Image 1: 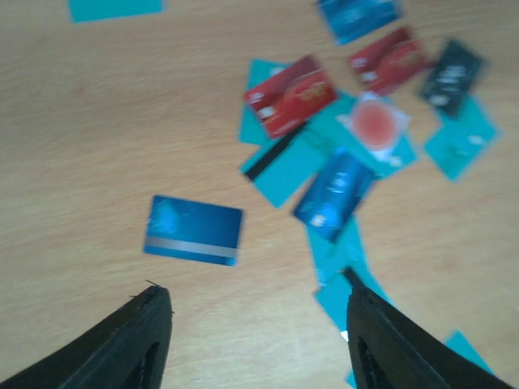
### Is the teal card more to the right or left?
right

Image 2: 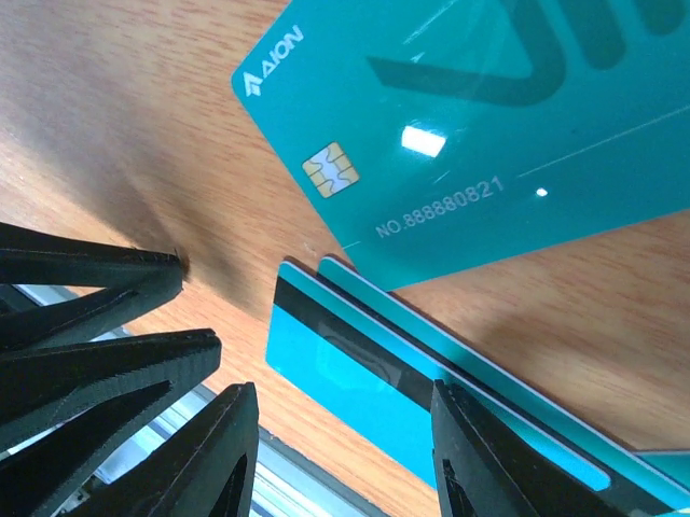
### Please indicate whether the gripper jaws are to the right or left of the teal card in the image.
left

